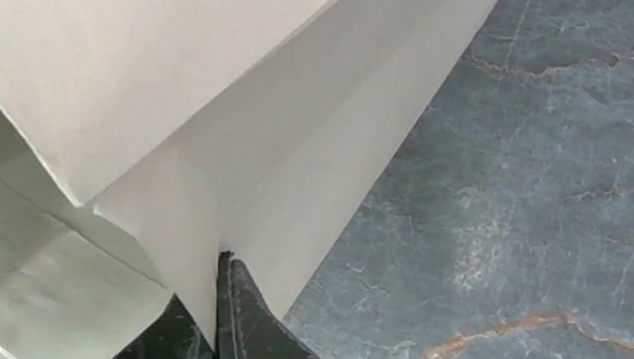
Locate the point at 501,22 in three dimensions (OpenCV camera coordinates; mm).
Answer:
(84, -73, 326)

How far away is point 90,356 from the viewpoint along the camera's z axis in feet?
0.58

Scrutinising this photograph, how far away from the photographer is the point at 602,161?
32.1 centimetres

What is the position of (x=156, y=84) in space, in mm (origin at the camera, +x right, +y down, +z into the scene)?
(-24, -14, 99)

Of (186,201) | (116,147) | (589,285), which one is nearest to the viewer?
(116,147)

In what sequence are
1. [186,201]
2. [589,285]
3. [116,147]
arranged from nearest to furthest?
[116,147] → [186,201] → [589,285]

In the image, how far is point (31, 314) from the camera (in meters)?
0.18

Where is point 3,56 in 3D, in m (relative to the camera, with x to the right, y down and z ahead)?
(-0.043, -0.017, 0.087)

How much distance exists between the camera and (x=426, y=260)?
33.5cm

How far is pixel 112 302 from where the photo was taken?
0.19 meters

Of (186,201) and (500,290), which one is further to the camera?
(500,290)

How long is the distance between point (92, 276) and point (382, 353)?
187 millimetres

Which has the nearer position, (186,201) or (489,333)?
(186,201)

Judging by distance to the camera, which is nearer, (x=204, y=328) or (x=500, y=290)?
(x=204, y=328)

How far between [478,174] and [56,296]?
8.32 inches

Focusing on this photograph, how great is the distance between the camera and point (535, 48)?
324 mm

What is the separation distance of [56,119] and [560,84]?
0.28 metres

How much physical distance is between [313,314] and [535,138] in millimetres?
136

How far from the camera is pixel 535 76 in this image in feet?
1.06

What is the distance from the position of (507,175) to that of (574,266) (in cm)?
5.1

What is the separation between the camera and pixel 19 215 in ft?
0.64

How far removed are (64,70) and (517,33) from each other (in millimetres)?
271

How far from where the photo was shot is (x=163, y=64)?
0.10 m
